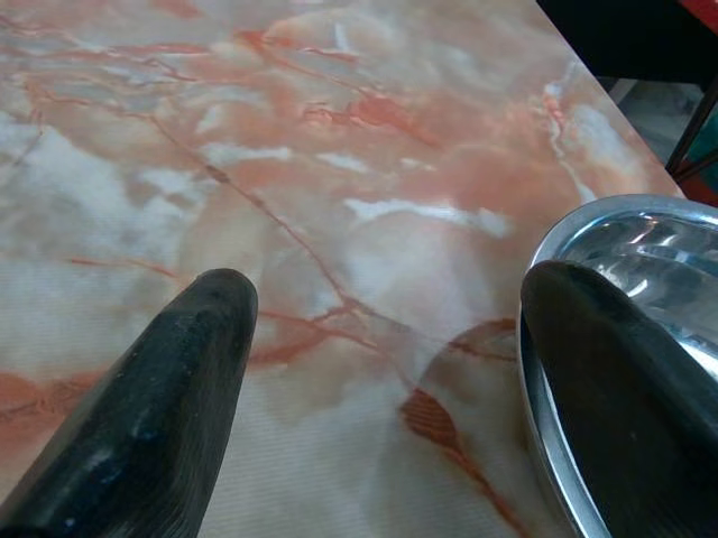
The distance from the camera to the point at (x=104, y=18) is 235 mm.
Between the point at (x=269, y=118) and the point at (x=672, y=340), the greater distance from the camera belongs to the point at (x=269, y=118).
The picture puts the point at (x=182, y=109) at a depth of 207 mm.
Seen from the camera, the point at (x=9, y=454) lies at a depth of 121 mm.
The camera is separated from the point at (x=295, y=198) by 190 mm.
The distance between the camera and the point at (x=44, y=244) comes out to 155 mm.
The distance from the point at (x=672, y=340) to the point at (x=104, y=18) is 284 mm.
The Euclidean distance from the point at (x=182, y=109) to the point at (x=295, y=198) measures 73 mm.
